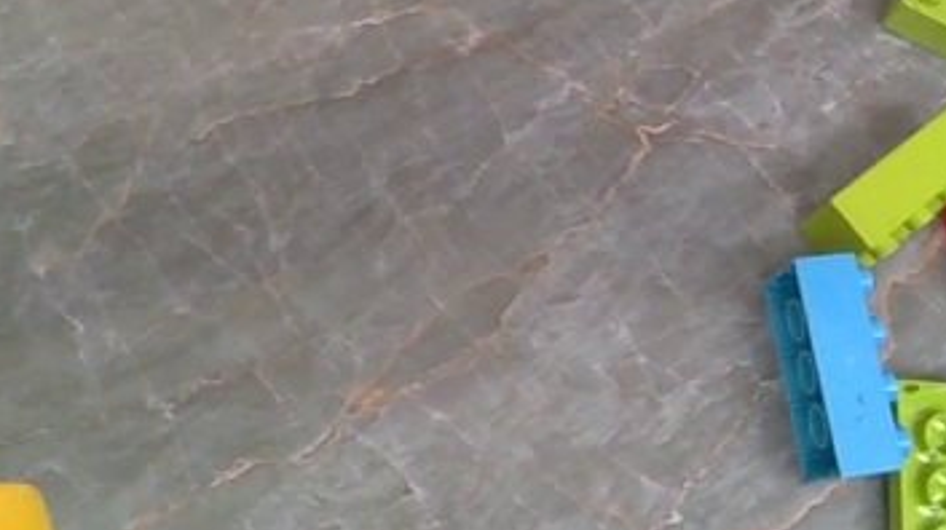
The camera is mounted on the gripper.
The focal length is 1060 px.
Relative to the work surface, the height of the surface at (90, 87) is 0.0 cm.
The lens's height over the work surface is 32.5 cm.
